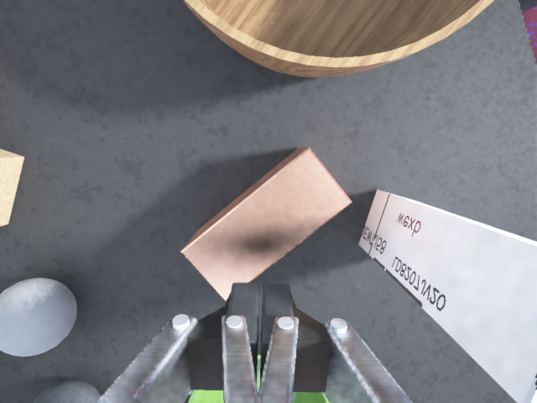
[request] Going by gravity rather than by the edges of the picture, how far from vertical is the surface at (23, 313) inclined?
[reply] 54 deg
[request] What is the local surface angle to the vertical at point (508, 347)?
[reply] 0 deg
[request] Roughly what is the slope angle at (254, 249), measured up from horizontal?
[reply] 0 deg
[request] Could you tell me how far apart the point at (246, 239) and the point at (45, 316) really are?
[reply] 110 mm
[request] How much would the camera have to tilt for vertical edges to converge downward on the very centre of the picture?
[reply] 9 deg
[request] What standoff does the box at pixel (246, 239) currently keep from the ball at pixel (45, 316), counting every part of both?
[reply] 75 mm
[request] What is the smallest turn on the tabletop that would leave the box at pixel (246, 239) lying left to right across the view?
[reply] 39 deg
